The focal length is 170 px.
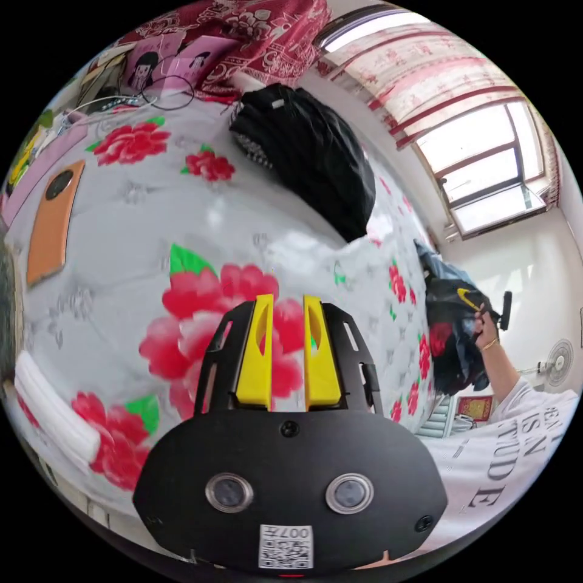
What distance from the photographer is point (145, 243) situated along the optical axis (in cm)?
14.4

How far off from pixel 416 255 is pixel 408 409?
833 millimetres

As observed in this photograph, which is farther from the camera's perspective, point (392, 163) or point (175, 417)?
point (392, 163)

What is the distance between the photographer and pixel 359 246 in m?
0.413

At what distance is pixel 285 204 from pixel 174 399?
0.332 m

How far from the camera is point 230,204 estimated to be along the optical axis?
0.218 metres

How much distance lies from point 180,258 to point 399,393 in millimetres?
607

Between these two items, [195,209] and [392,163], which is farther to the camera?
[392,163]

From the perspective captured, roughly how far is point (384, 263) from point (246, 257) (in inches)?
17.35

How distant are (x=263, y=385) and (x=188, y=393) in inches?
5.54

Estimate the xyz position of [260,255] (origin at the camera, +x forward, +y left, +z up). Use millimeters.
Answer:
(231, 45, 57)

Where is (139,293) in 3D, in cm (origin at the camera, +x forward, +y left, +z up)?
(13.4, 15.9, 0.3)

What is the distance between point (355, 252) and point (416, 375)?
1.705 ft

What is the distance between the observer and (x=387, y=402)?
1.162 ft

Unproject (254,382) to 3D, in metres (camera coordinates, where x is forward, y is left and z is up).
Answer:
(0.066, 0.016, -0.036)

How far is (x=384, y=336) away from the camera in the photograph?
39.0 centimetres

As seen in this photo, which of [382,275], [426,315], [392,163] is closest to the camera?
[382,275]

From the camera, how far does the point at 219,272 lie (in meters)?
0.192

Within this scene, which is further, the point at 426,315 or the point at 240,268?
the point at 426,315

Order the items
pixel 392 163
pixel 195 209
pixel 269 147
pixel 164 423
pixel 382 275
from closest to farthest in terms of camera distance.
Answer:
pixel 164 423 < pixel 195 209 < pixel 269 147 < pixel 382 275 < pixel 392 163

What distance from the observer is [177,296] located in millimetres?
159

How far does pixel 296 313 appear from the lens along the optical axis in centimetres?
24.4

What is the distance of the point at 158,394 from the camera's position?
12.4 cm
